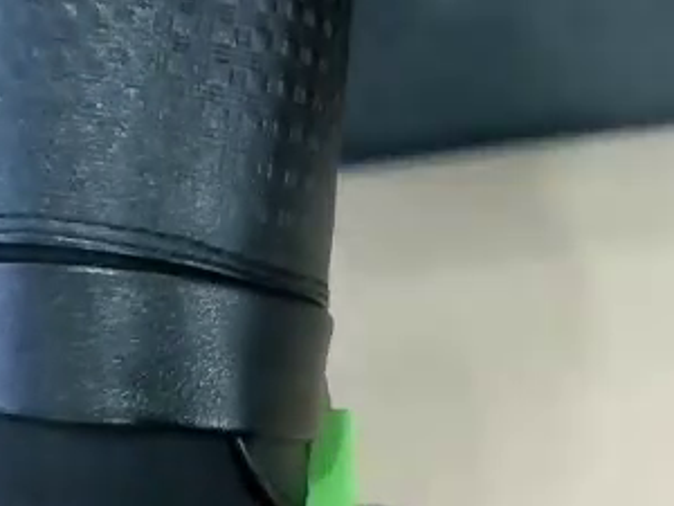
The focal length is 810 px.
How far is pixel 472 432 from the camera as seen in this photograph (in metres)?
0.43

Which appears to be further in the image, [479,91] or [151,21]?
[479,91]

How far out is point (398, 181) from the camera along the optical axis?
406 millimetres

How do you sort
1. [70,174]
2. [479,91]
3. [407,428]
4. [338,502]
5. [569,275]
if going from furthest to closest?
[407,428]
[569,275]
[479,91]
[338,502]
[70,174]

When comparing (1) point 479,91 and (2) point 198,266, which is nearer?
(2) point 198,266

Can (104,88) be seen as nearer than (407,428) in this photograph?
Yes

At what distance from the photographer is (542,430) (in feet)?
1.38

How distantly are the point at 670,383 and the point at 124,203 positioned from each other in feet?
1.22

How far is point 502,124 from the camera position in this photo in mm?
330

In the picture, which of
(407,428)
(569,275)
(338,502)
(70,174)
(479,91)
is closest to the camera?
(70,174)

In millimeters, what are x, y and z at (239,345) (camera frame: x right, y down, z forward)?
(-13, 12, 106)

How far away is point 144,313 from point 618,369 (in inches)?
13.96

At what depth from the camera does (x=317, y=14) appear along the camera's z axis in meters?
0.12

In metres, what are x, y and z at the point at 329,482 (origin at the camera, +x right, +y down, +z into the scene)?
(-0.001, 0.037, 0.128)

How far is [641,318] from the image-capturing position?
39.8 cm

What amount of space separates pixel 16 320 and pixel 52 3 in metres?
0.04

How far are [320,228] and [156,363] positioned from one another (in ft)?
0.11

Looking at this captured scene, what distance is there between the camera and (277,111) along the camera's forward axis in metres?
0.11

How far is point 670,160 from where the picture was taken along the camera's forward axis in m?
0.38

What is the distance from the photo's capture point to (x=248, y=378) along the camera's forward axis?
10.6cm

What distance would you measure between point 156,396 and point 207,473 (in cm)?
1.3

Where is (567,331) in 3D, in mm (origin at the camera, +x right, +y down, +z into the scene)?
(118, 40, 407)

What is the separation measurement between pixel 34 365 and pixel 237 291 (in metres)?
0.03
